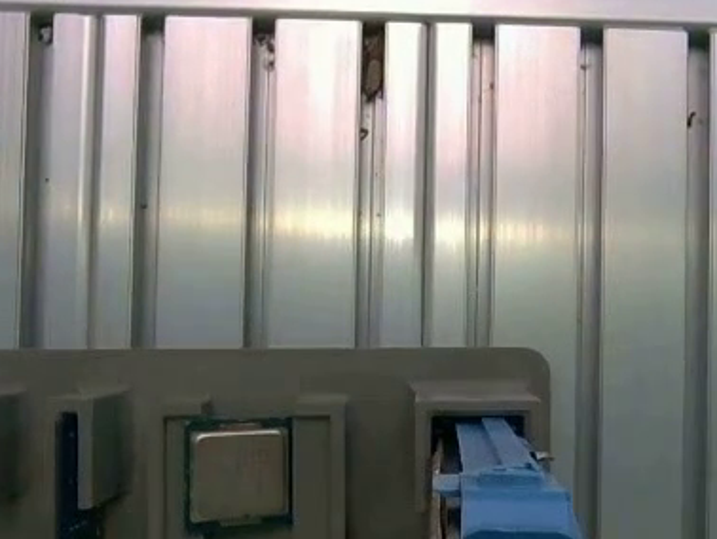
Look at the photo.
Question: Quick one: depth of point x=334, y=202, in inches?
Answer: 10.9 in

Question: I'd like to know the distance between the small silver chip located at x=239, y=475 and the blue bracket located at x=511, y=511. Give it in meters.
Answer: 0.154 m

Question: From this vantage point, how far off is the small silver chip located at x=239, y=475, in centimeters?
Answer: 25.4 cm

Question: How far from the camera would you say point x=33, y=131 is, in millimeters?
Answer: 290 mm

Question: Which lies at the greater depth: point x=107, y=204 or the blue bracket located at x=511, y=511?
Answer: point x=107, y=204

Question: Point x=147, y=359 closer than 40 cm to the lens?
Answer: yes

